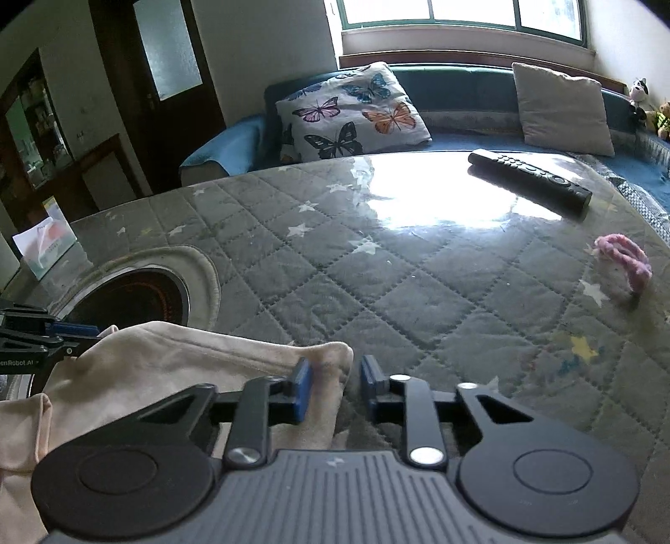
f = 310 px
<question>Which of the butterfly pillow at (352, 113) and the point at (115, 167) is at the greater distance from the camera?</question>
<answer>point at (115, 167)</answer>
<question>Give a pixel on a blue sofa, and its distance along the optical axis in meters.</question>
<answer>(461, 142), 1.27 meters</answer>
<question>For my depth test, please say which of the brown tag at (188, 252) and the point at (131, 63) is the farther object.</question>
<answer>no brown tag in view</answer>
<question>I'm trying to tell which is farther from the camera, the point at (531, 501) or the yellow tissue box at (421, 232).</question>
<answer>not in frame</answer>
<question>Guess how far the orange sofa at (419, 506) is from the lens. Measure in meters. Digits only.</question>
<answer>not in frame</answer>
